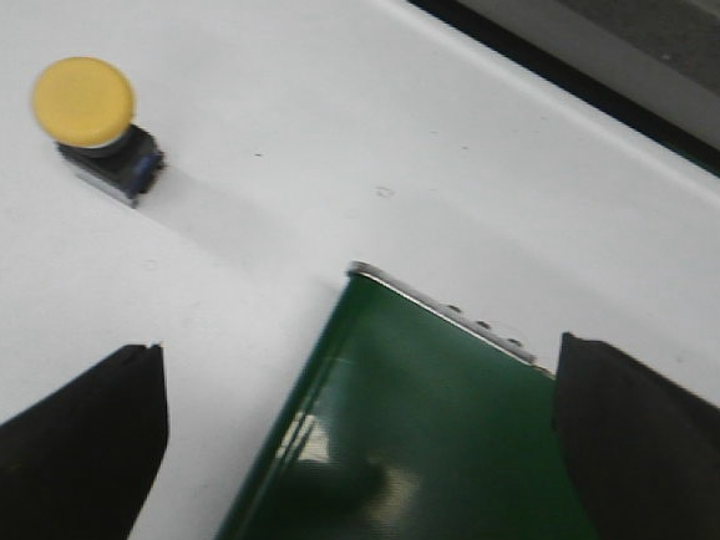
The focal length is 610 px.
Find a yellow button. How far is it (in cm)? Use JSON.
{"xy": [81, 93], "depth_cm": 24.0}
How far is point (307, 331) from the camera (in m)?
0.303
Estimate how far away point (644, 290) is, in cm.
34.3
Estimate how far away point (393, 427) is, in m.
0.231
